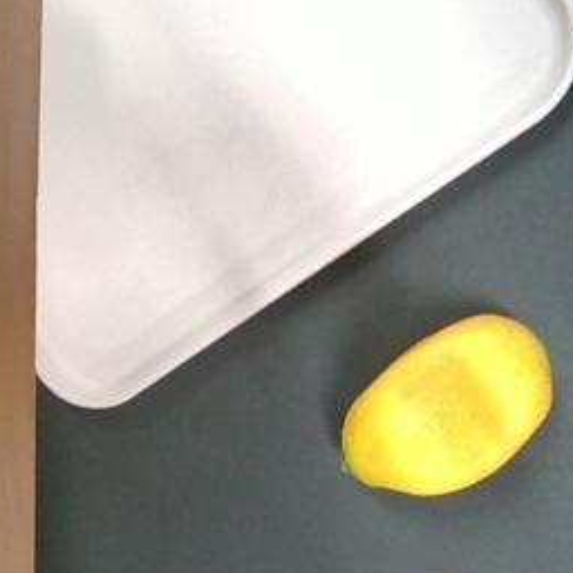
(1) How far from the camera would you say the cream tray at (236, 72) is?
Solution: 36.5 cm
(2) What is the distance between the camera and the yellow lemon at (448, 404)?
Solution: 31.3 cm
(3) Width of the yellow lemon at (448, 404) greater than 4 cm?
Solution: yes
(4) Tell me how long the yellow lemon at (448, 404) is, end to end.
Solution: 8.1 cm
